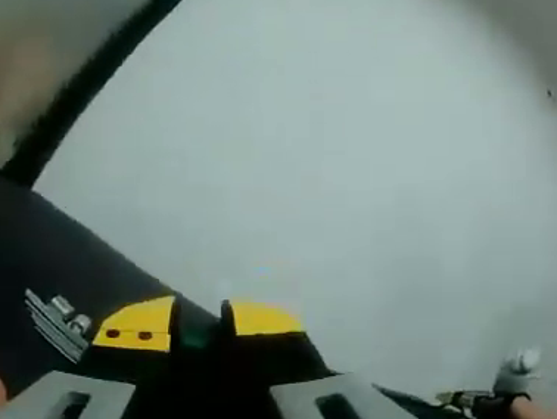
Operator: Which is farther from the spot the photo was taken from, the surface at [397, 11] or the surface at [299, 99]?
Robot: the surface at [397, 11]
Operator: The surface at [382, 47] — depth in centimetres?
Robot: about 83.6 centimeters
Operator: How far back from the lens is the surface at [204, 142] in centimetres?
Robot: about 67.4 centimeters
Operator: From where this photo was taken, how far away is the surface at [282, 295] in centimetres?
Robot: about 68.6 centimeters
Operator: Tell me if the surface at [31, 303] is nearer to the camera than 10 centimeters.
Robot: no
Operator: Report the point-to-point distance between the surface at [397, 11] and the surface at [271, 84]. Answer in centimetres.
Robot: about 60.3 centimeters
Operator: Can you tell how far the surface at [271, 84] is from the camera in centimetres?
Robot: about 73.0 centimeters
